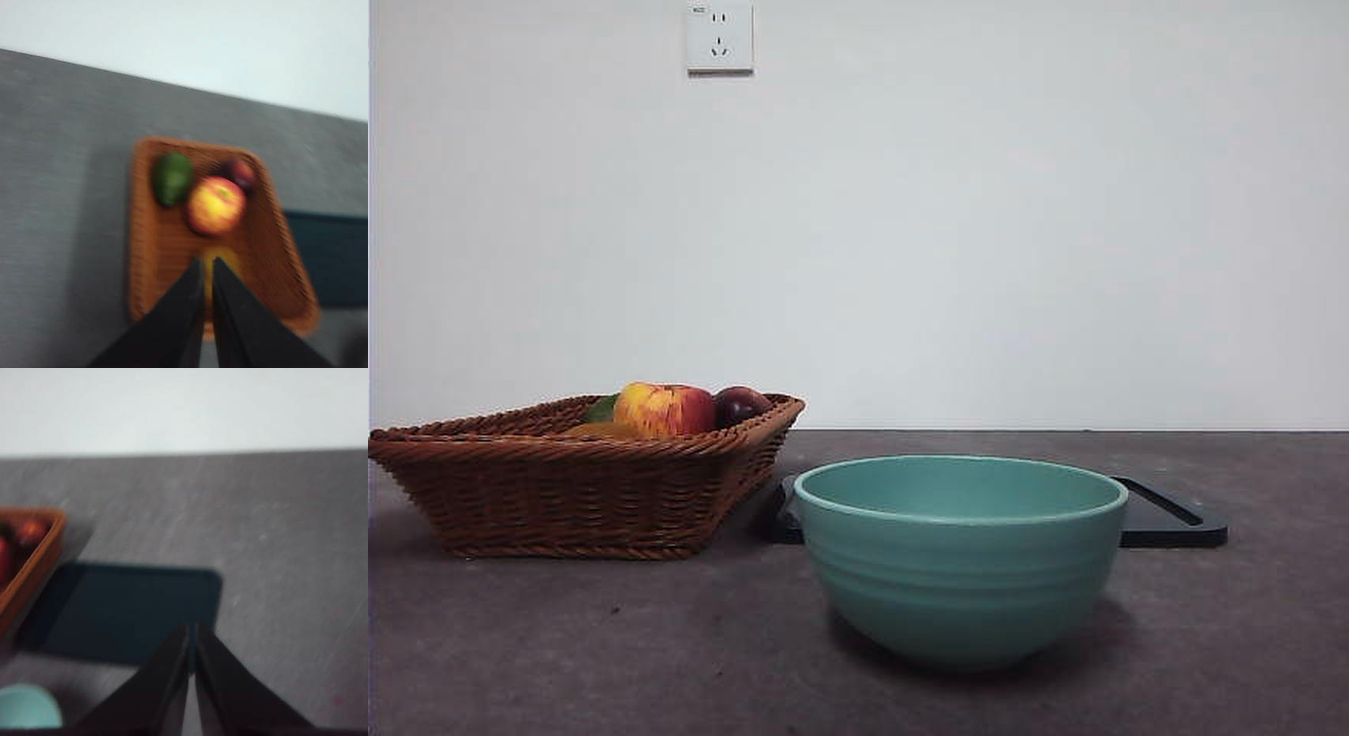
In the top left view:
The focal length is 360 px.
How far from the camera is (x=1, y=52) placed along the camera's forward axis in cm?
69.8

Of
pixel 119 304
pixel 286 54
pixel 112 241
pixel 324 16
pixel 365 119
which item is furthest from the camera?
pixel 365 119

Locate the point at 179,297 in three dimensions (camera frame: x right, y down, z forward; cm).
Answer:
(-0.1, 3.0, 9.4)

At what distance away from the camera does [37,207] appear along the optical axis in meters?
0.45

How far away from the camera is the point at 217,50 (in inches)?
29.03

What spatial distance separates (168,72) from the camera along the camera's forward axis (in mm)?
761

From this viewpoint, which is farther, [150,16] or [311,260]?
[150,16]

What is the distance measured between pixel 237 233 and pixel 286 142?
0.31 meters

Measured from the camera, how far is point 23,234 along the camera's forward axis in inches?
16.63

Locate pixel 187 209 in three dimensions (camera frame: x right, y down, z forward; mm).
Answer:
(4, 33, 455)

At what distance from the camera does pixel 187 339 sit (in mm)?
86

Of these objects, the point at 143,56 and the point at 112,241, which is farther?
the point at 143,56

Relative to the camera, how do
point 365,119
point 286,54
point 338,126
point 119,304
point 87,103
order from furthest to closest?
point 365,119 > point 338,126 > point 286,54 > point 87,103 > point 119,304

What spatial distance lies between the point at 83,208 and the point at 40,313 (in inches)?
5.64

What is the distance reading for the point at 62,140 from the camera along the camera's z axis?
558 millimetres

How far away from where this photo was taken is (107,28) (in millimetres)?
689

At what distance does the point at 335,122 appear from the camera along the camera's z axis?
85.3cm

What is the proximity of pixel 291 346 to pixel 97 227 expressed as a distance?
15.91 inches

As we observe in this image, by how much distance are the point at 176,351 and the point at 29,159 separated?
48.8cm

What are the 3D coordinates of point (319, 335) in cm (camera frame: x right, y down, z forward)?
(16.2, 18.1, 42.1)

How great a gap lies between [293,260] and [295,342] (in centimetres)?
35.9

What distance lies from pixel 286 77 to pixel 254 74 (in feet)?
0.25

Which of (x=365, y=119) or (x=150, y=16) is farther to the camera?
(x=365, y=119)
